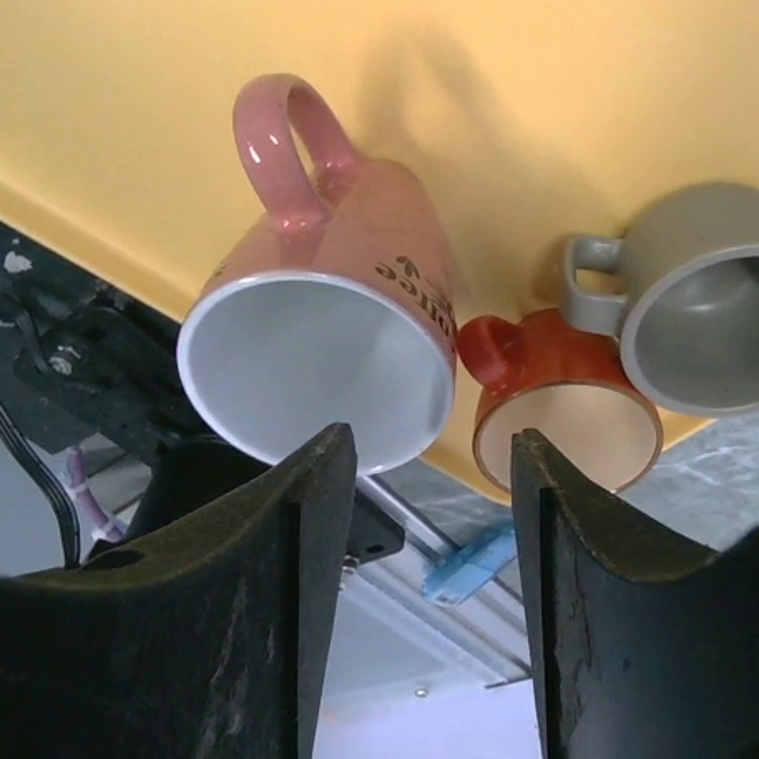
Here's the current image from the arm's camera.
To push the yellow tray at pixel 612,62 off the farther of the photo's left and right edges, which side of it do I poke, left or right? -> right
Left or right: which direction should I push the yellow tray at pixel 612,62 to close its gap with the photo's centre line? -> left
